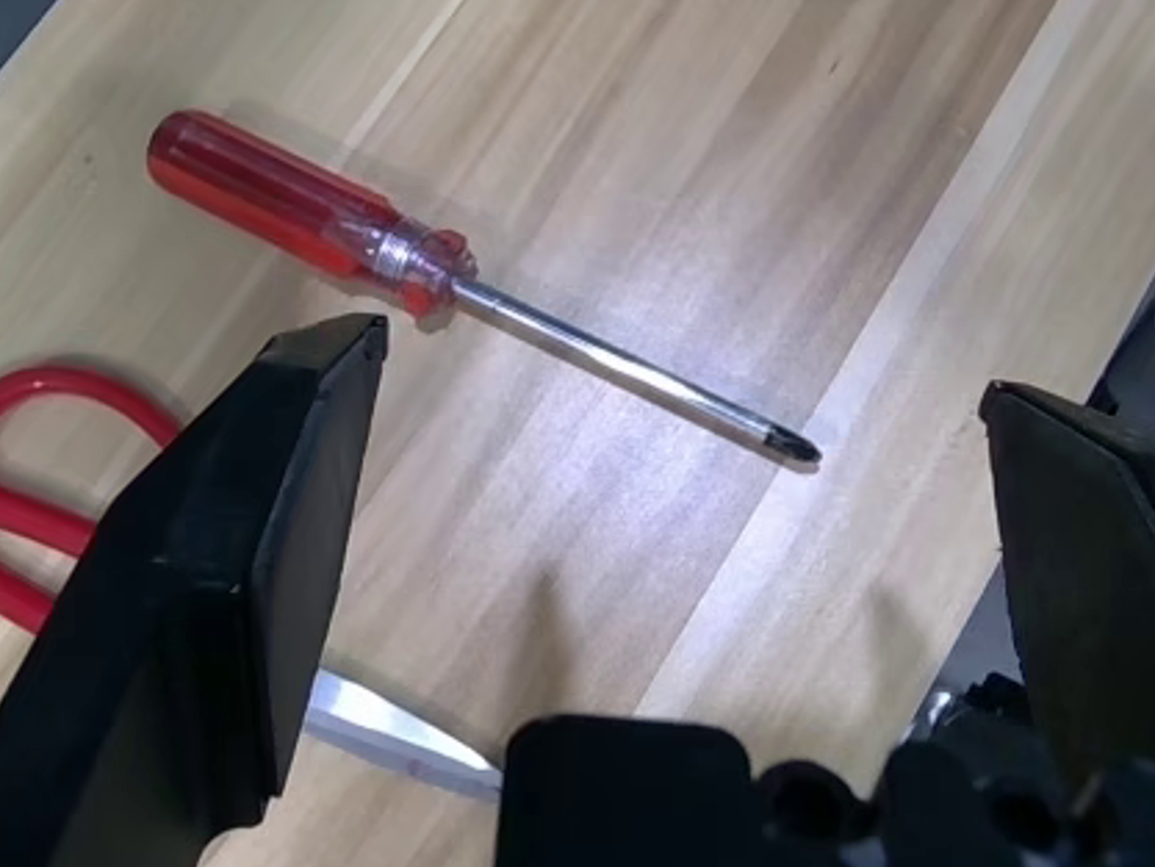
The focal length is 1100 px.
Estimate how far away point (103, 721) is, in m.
0.069
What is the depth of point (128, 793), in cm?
7.2
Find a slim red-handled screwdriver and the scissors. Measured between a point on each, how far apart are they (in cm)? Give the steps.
Slim red-handled screwdriver: pixel (342, 228), depth ≈ 26.9 cm
Scissors: pixel (347, 716), depth ≈ 25.0 cm
Difference across the image ≈ 11.3 cm
Depth difference = 26.9 - 25.0 = 1.9 cm
Distance = √(difference across the image² + depth difference²) = √(11.3² + 1.9²) = 11.5 cm
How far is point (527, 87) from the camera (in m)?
0.283
